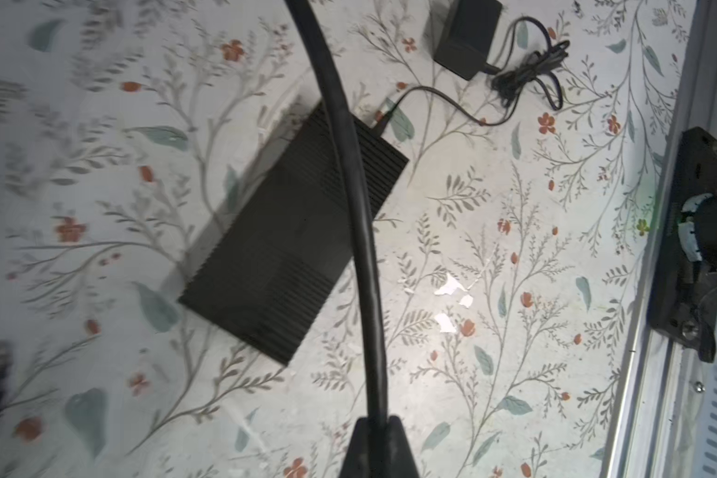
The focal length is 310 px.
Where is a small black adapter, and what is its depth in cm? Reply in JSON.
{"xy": [474, 15], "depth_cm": 22.9}
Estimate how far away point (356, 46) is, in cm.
23.0
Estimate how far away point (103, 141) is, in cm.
18.0
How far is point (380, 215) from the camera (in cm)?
22.2
